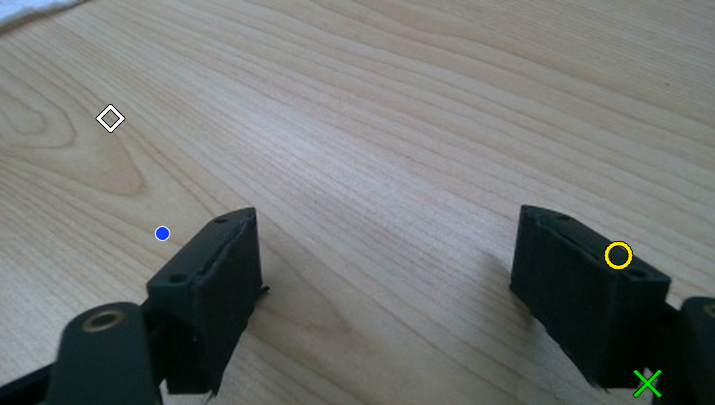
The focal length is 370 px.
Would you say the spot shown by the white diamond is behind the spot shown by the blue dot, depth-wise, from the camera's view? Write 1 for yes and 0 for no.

1

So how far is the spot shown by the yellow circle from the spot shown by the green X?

3.7cm.

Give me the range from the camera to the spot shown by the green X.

7.8cm.

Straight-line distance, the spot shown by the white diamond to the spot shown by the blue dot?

5.6cm.

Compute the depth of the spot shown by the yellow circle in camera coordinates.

6.4cm.

